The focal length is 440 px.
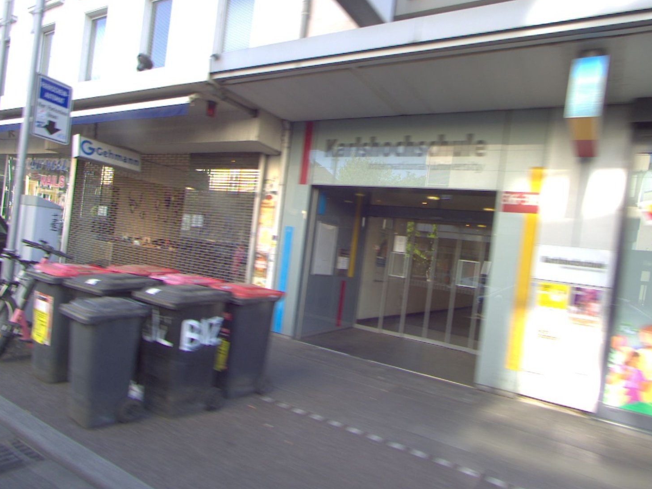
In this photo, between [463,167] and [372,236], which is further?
[372,236]

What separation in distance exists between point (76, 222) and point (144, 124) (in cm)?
379

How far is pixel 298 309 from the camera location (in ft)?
22.9

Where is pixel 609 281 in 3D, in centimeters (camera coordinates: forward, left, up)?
(490, -315, -40)

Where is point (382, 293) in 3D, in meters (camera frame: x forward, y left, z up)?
(10.36, -1.33, -1.11)

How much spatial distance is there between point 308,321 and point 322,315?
0.46 meters

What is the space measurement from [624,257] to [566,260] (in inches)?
21.7

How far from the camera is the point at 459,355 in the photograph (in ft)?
24.1

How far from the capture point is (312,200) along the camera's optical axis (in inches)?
279

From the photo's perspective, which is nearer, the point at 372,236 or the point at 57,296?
the point at 57,296

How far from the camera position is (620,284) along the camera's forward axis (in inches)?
190

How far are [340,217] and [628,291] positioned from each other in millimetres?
4404

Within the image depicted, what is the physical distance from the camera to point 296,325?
23.0 ft

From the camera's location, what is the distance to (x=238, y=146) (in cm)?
742

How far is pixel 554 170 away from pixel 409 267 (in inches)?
138

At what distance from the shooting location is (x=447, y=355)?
7.16 metres

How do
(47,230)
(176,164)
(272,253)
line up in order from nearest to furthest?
1. (47,230)
2. (272,253)
3. (176,164)

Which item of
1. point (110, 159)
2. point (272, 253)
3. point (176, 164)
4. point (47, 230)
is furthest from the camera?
point (176, 164)

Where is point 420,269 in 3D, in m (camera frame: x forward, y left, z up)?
(12.42, -2.66, -0.68)

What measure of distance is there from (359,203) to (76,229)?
711cm

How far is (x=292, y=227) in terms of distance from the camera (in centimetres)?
713

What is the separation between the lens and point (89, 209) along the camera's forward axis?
34.9 feet

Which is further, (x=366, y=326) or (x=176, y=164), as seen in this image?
(x=176, y=164)
